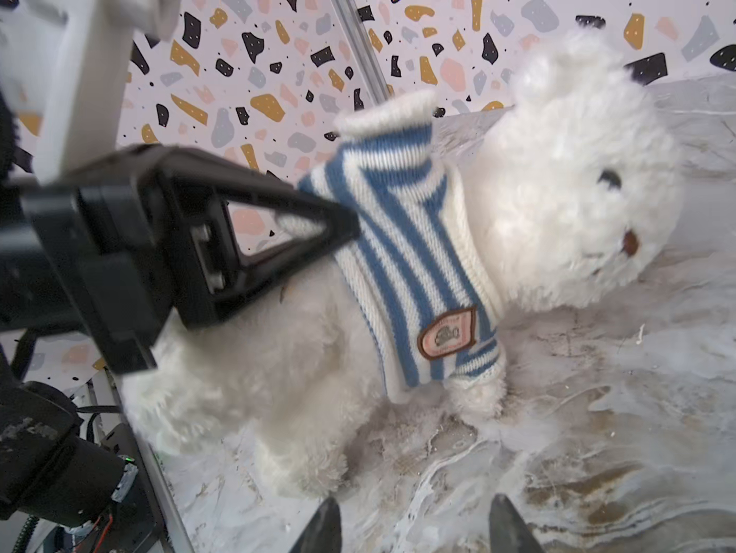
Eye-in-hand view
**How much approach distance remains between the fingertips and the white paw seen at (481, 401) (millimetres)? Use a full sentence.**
Along the gripper's pointing direction, the white paw seen at (481, 401) lies ahead of the fingertips by 132 mm.

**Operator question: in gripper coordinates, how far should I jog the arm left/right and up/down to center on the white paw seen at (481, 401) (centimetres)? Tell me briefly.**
Move 4.9 cm right and 7.6 cm down.

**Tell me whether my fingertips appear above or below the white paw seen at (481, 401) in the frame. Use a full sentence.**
The fingertips appear below the white paw seen at (481, 401) in the frame.

